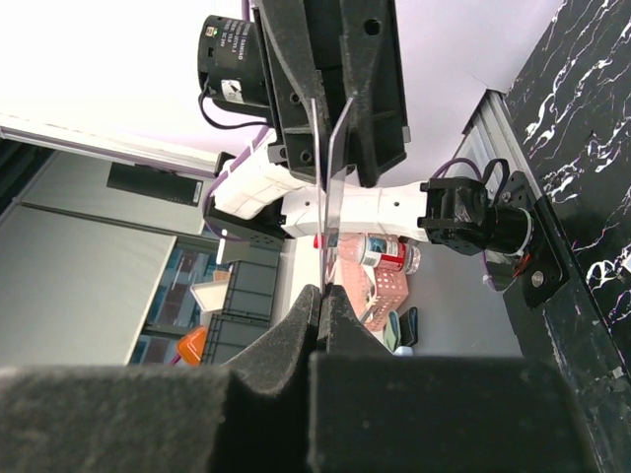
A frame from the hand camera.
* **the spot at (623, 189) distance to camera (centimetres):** 40
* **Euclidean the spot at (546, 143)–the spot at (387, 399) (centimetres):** 61
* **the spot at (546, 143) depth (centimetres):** 54
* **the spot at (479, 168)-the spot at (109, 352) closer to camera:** spot at (479, 168)
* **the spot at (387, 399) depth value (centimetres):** 3
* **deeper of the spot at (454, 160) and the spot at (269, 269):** spot at (269, 269)
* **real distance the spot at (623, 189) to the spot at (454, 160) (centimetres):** 43
